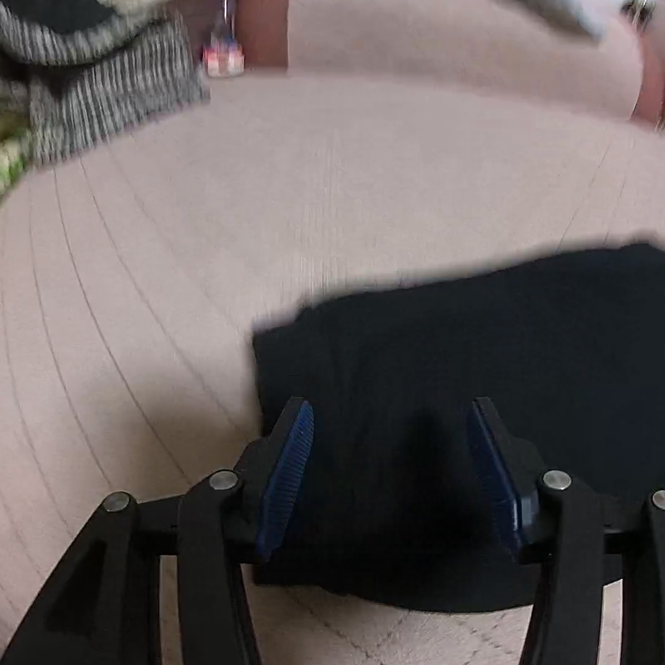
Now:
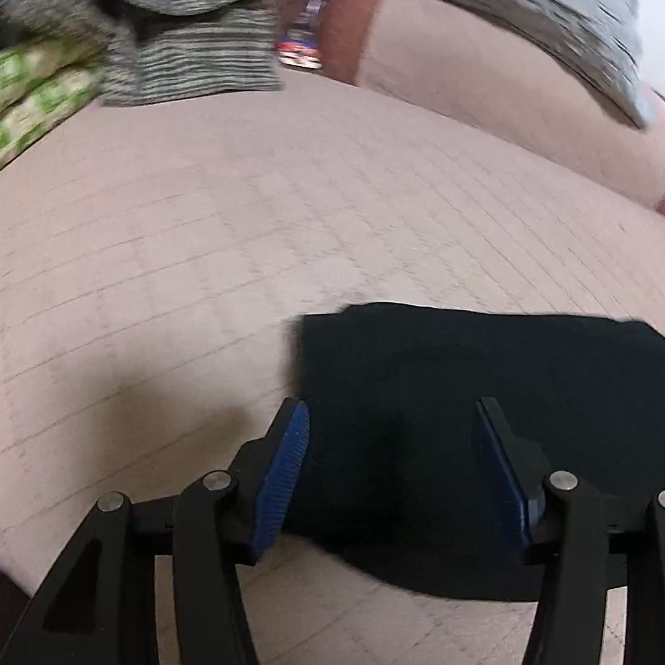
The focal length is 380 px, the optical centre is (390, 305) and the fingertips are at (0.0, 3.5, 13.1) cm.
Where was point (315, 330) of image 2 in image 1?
[270, 343]
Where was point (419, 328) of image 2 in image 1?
[391, 307]
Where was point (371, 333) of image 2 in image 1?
[338, 326]
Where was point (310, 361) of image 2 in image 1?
[276, 373]
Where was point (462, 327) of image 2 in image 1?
[437, 298]
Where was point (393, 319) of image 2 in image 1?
[357, 308]
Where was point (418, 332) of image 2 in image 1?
[391, 312]
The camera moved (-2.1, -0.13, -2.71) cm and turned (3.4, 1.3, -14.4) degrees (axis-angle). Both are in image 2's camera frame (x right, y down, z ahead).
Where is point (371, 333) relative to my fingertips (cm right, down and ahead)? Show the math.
In image 1: (338, 326)
Lens distortion: small
With the camera's turn undone = (338, 326) rotated by (-3.4, -1.3, 14.4) degrees = (323, 334)
Parallax in x = 323 − 371 = -48 px
Pixels from centre = 323 − 390 = -67 px
Depth = (focal length × move right − pixels from centre × move ahead) / parallax = (380 × (-2.1) − (-67) × (-2.71)) / (-48) = (-798 − 181.57) / (-48) = -979.57 / (-48) = 20.4 cm
Right of the camera = (x − centre x) × depth / focal length = (371 − 390) × 20.4 / 380 = -1.0 cm
Down from the camera = (y − centre y) × depth / focal length = (333 − 305) × 20.4 / 380 = 1.5 cm
From the fingertips = (right, down, depth) − fingertips = (-1.0, 1.5, 20.4) − (0.0, 3.5, 13.1) = (-1.0, -2.0, 7.3) cm
Would closing now pinch that exact spot? no
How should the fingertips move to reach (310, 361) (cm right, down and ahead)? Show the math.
In image 1: (276, 373)
Lens distortion: small
With the camera's turn undone = (276, 373) rotated by (-3.4, -1.3, 14.4) degrees = (249, 365)
Parallax in x = 249 − 310 = -61 px
Pixels from centre = 249 − 390 = -141 px
Depth = (focal length × move right − pixels from centre × move ahead) / parallax = (380 × (-2.1) − (-141) × (-2.71)) / (-61) = (-798 − 382.11) / (-61) = -1180.11 / (-61) = 19.3 cm
Right of the camera = (x − centre x) × depth / focal length = (310 − 390) × 19.3 / 380 = -4.1 cm
Down from the camera = (y − centre y) × depth / focal length = (361 − 305) × 19.3 / 380 = 2.8 cm
From the fingertips = (right, down, depth) − fingertips = (-4.1, 2.8, 19.3) − (0.0, 3.5, 13.1) = (-4.1, -0.7, 6.2) cm
Would closing now pinch that exact spot? no
